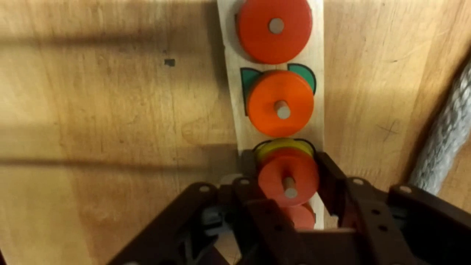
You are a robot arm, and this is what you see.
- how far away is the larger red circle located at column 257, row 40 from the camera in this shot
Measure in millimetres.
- Roughly 126 millimetres from the viewpoint.
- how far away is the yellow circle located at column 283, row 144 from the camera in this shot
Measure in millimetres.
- Roughly 154 millimetres from the viewpoint.
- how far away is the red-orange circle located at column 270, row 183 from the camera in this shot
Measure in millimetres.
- Roughly 149 millimetres from the viewpoint.
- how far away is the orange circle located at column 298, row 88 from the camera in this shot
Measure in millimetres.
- Roughly 135 millimetres from the viewpoint.
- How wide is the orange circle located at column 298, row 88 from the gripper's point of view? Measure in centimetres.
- Around 3.5 centimetres across.
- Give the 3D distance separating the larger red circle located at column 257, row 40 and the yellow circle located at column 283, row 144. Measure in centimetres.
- It comes to 5.9 centimetres.
